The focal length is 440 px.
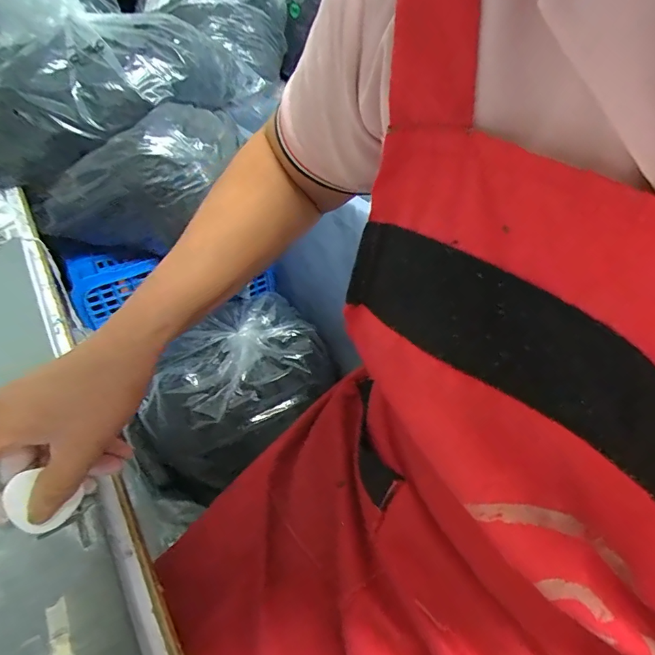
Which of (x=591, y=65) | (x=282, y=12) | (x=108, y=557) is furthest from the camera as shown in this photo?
(x=282, y=12)

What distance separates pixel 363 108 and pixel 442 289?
11.3 centimetres

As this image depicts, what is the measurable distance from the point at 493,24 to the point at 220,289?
233mm

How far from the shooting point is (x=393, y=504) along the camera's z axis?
0.270 m

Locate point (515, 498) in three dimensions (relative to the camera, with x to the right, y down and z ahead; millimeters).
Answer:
(74, 67, 172)

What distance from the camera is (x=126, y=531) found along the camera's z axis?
0.984ft

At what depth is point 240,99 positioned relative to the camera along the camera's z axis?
941 mm

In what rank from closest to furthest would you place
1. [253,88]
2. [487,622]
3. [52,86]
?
[487,622], [52,86], [253,88]

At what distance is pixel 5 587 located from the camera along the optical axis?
255mm

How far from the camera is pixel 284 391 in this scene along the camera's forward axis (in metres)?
0.788

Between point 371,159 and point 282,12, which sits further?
point 282,12

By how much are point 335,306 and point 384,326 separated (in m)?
0.741

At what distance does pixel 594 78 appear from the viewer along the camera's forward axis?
130mm

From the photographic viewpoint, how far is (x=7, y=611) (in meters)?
0.245

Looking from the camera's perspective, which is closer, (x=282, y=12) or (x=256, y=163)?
(x=256, y=163)

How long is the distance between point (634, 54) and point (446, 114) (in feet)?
0.216

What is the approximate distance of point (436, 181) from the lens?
0.183m

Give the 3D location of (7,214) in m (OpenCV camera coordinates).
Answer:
(-0.440, -0.156, 0.602)

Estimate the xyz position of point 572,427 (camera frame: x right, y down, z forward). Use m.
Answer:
(0.095, 0.039, 0.170)

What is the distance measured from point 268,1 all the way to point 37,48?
625 mm

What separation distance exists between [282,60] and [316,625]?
1.232 meters

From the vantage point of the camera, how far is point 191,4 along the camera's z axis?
985 mm

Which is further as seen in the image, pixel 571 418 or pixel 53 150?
pixel 53 150
